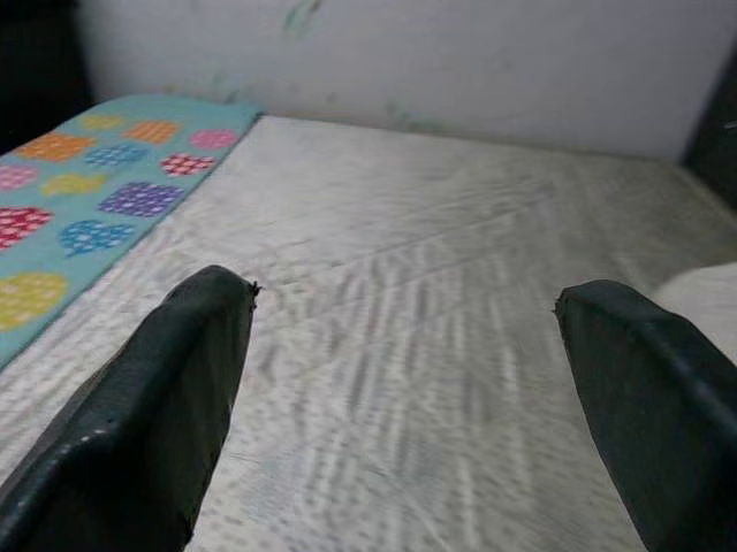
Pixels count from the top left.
Prompt: does the spot at pixel x=365, y=198 exceed 40 cm in distance from the camera
Response: yes

Prompt: The spot at pixel x=282, y=16 closer than the spot at pixel x=655, y=216?
Response: no

Prompt: Need the closer of the spot at pixel x=104, y=217 and the spot at pixel x=306, y=327 to the camera.
Response: the spot at pixel x=306, y=327

Prompt: What's the as-the-crow-flies distance from the spot at pixel x=282, y=16 to the spot at pixel x=365, y=198?
Response: around 65 cm

Prompt: From this vantage point, how far off is the spot at pixel x=548, y=408?
Response: around 60 cm

Prompt: In this image, is the spot at pixel x=519, y=381 over 120 cm away from the camera?
Response: no

